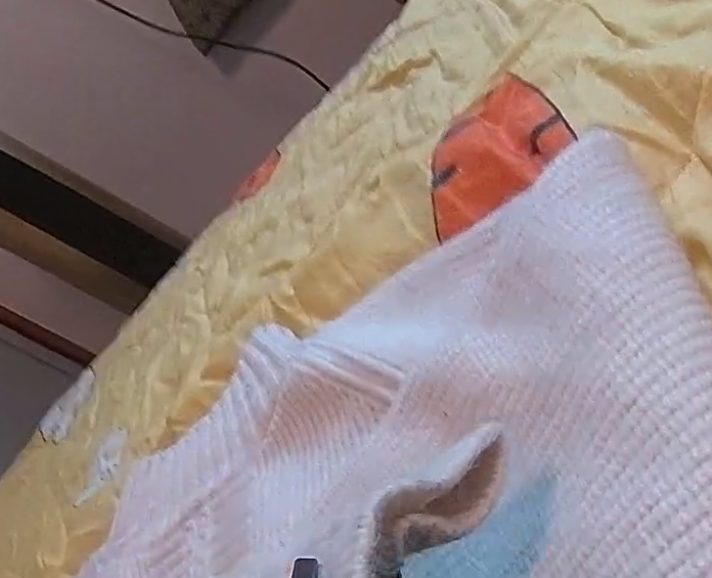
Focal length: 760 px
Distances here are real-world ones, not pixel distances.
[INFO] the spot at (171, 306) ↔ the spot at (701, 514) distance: 0.49m
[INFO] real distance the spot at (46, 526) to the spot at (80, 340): 1.11m
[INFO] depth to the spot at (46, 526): 0.55m
